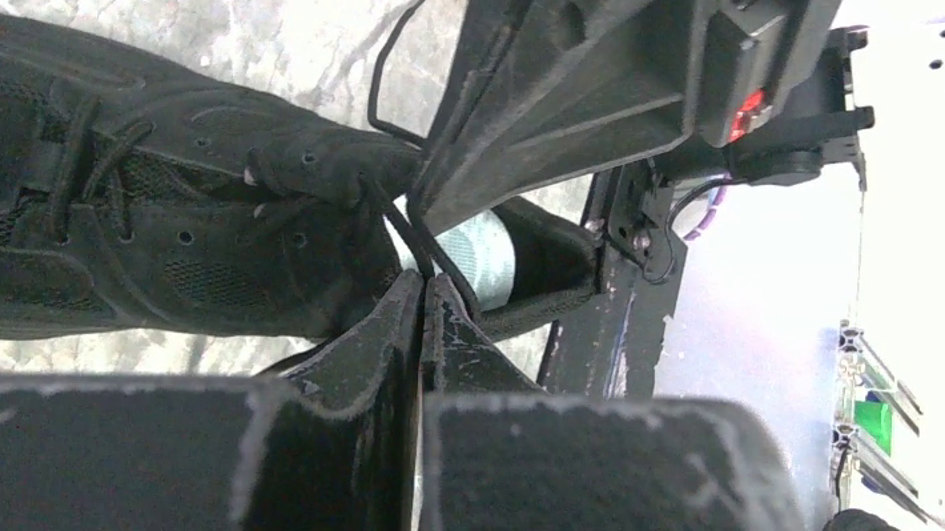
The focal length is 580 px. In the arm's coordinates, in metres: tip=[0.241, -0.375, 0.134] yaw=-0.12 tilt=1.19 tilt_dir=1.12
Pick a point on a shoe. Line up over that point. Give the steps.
Shoe: pixel (81, 224)
Spot straight below the gripper: (250, 296)
Error right in the image ~ -0.073 m
Error up in the image ~ 0.013 m
Image right, in the arm's axes = (cos(yaw), sin(yaw)) = (cos(-0.12), sin(-0.12)) = (0.993, -0.120)
Image up, in the arm's axes = (-sin(yaw), cos(yaw)) = (0.120, 0.993)
Move = error right * image right + error up * image up = -0.073 * (0.993, -0.120) + 0.013 * (0.120, 0.993) = (-0.071, 0.022) m
Goal = tip + move = (0.241, -0.375) + (-0.071, 0.022) = (0.170, -0.353) m
Distance to move = sqrt((-0.071)**2 + 0.022**2) = 0.074 m
Lined up before the move (within 0.02 m)? 0.074 >= 0.02, so no
